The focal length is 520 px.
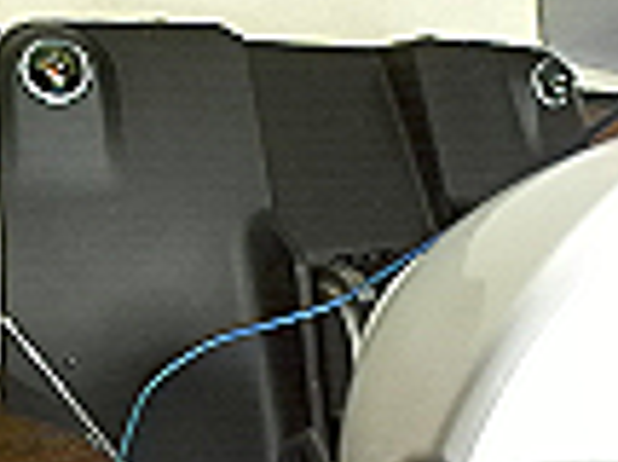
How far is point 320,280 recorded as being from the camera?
0.404 meters

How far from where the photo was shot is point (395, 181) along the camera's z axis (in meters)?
0.570

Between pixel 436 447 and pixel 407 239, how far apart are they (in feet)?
1.336

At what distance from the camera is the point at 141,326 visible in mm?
394

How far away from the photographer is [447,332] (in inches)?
6.33

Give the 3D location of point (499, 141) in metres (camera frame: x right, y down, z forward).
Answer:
(0.207, -0.099, 0.606)

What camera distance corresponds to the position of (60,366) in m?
0.366

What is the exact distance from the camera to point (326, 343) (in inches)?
15.68

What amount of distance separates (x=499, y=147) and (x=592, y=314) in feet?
1.599

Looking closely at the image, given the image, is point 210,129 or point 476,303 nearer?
point 476,303

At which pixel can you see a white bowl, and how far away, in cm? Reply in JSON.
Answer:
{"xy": [580, 332], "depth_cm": 15.0}

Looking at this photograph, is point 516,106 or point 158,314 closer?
point 158,314

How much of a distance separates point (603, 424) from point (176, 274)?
31.9 cm

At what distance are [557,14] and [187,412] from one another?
3.218 ft

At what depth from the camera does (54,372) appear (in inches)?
14.26

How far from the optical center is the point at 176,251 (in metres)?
0.420

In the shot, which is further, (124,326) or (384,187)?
(384,187)

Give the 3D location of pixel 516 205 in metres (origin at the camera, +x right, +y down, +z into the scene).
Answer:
(0.067, -0.008, 0.180)
